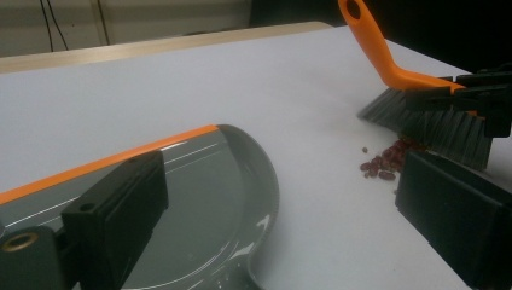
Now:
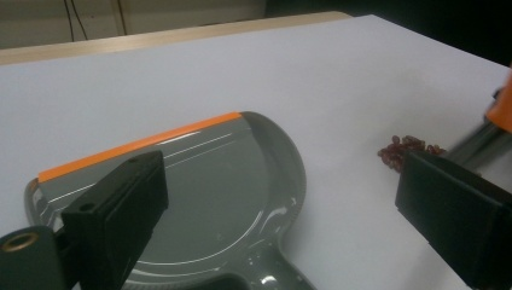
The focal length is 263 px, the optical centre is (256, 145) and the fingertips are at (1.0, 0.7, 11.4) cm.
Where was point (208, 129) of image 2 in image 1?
[188, 141]
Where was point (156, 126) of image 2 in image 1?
[133, 139]
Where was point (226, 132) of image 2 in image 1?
[205, 145]
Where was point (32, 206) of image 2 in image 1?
out of view
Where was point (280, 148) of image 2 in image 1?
[257, 161]
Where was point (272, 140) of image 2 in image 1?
[248, 153]
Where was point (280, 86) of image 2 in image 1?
[259, 98]
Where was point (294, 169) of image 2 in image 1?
[268, 184]
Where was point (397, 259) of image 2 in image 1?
[373, 273]
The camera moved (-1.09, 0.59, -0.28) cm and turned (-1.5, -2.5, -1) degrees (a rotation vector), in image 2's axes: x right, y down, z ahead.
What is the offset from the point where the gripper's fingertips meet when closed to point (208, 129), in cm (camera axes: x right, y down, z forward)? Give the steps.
In image 1: (188, 141)
Lens distortion: small
With the camera's turn undone = (188, 141) rotated by (1.5, 2.5, 1) degrees = (200, 133)
Shift in x = 200 - 208 = -8 px, too small to triangulate
Estimated depth: about 24.9 cm
Right of the camera = (x - centre x) * depth / focal length = (208 - 256) * 24.9 / 263 = -4.5 cm
Down from the camera = (y - centre y) * depth / focal length = (129 - 145) * 24.9 / 263 = -1.5 cm
Offset = (right, down, depth) - fingertips = (-4.5, -1.5, 24.9) - (1.0, 0.7, 11.4) = (-5.5, -2.2, 13.5) cm
Between the fingers? no
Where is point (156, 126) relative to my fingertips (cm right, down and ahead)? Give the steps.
In image 1: (133, 139)
Lens distortion: small
With the camera's turn undone = (133, 139) rotated by (1.5, 2.5, 1) degrees = (147, 130)
Shift in x = 147 - 156 = -9 px, too small to triangulate
Estimated depth: about 25.2 cm
Right of the camera = (x - centre x) * depth / focal length = (156 - 256) * 25.2 / 263 = -9.6 cm
Down from the camera = (y - centre y) * depth / focal length = (126 - 145) * 25.2 / 263 = -1.8 cm
Offset = (right, down, depth) - fingertips = (-9.6, -1.8, 25.2) - (1.0, 0.7, 11.4) = (-10.6, -2.5, 13.8) cm
Between the fingers? no
